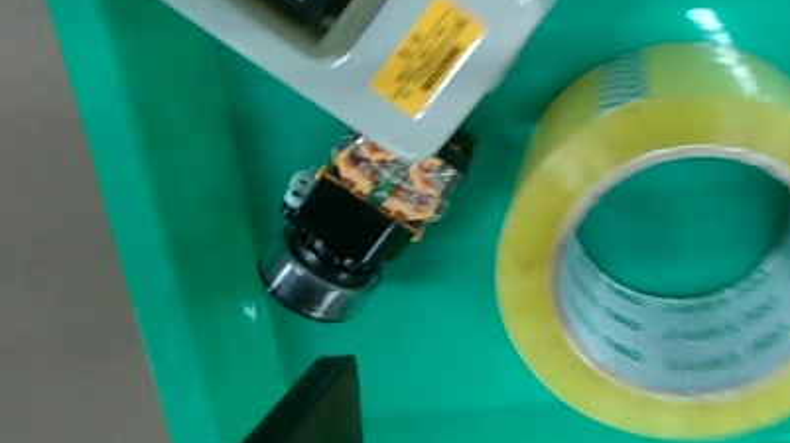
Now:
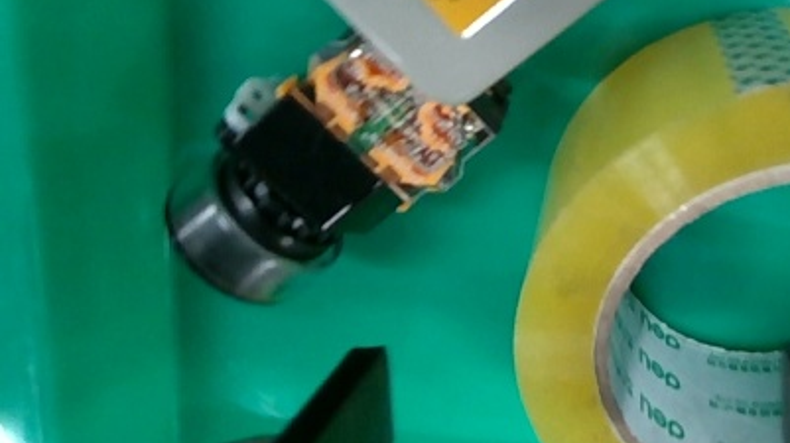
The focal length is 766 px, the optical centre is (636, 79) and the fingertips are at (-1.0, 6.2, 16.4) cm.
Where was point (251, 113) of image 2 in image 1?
[301, 194]
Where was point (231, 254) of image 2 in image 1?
[308, 291]
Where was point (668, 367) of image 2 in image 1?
[631, 317]
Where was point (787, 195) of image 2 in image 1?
[671, 176]
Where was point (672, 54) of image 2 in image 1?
[573, 94]
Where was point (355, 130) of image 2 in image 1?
[370, 191]
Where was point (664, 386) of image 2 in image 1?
[627, 330]
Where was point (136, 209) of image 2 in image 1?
[240, 274]
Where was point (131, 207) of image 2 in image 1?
[235, 274]
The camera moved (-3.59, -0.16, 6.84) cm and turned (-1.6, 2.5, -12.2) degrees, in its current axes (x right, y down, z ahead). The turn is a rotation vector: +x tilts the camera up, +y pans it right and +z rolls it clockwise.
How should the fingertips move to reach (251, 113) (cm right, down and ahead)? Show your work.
Same point in image 1: (301, 194)
Lens distortion: small
With the camera's turn undone = (301, 194) rotated by (1.6, -2.5, 12.2) degrees = (247, 96)
Shift in y = 96 - 113 = -17 px
Pixels from centre = 96 - 79 = 17 px
Depth = (focal length * move down - pixels from centre * move ahead) / shift = (766 * (-0.16) - 17 * 6.84) / (-17) = (-122.56 - 116.28) / (-17) = -238.84 / (-17) = 14.0 cm
Right of the camera = (x - centre x) * depth / focal length = (251 - 636) * 14.0 / 766 = -7.0 cm
Down from the camera = (y - centre y) * depth / focal length = (113 - 79) * 14.0 / 766 = 0.6 cm
From the fingertips = (right, down, depth) - fingertips = (-7.0, 0.6, 14.0) - (-1.0, 6.2, 16.4) = (-6.0, -5.6, -2.4) cm
Would closing now pinch that exact spot? no
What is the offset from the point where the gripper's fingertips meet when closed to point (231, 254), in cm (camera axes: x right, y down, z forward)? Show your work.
Same point in image 1: (308, 291)
Lens distortion: small
With the camera's turn undone = (308, 291) rotated by (1.6, -2.5, 12.2) degrees = (234, 194)
Shift in y = 194 - 254 = -60 px
Pixels from centre = 194 - 79 = 115 px
Depth = (focal length * move down - pixels from centre * move ahead) / shift = (766 * (-0.16) - 115 * 6.84) / (-60) = (-122.56 - 786.6) / (-60) = -909.16 / (-60) = 15.2 cm
Right of the camera = (x - centre x) * depth / focal length = (231 - 636) * 15.2 / 766 = -8.0 cm
Down from the camera = (y - centre y) * depth / focal length = (254 - 79) * 15.2 / 766 = 3.5 cm
From the fingertips = (right, down, depth) - fingertips = (-8.0, 3.5, 15.2) - (-1.0, 6.2, 16.4) = (-7.0, -2.7, -1.2) cm
Would closing now pinch that exact spot? no
